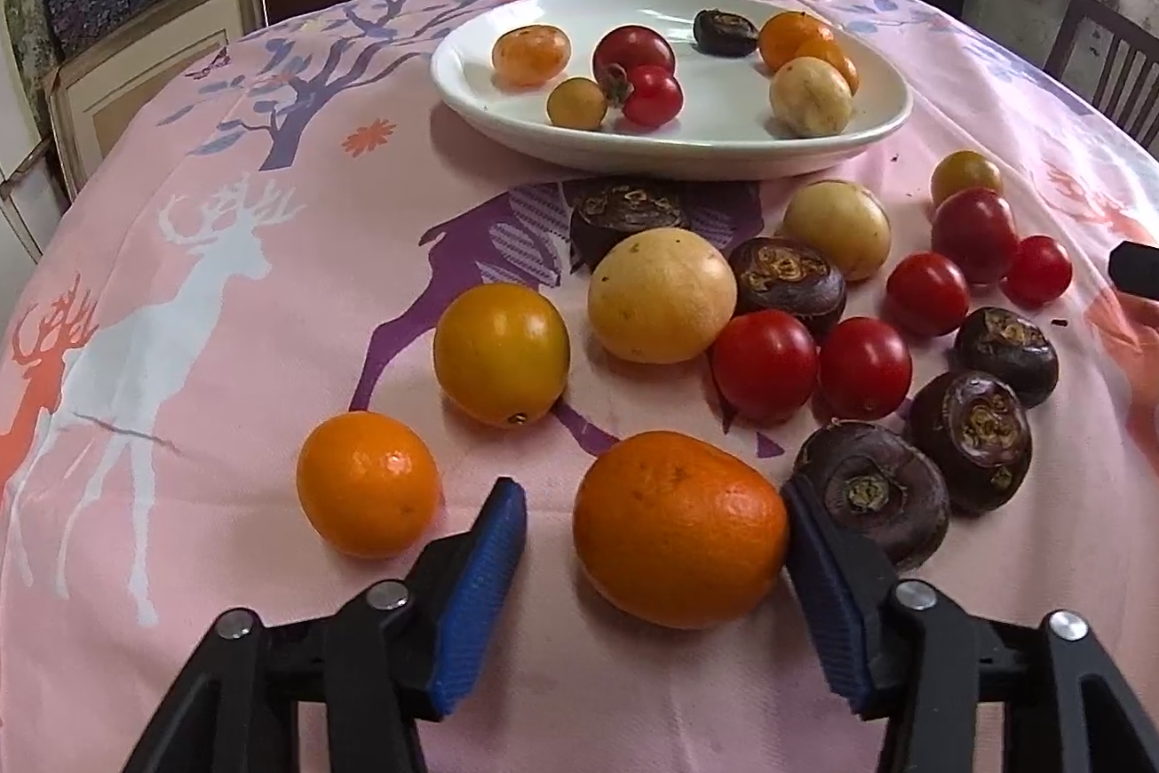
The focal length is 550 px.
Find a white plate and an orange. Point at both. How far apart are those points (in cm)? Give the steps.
White plate: pixel (725, 84), depth ≈ 28.6 cm
Orange: pixel (680, 529), depth ≈ 9.4 cm
Gap in the image plane ≈ 19.0 cm
Depth gap = 28.6 − 9.4 = 19.2 cm
Total distance = √(gap in the image plane² + depth gap²) = √(19.0² + 19.2²) = 27.0 cm
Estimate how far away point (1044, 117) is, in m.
0.32
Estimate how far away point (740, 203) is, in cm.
22.2
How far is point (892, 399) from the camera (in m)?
0.14
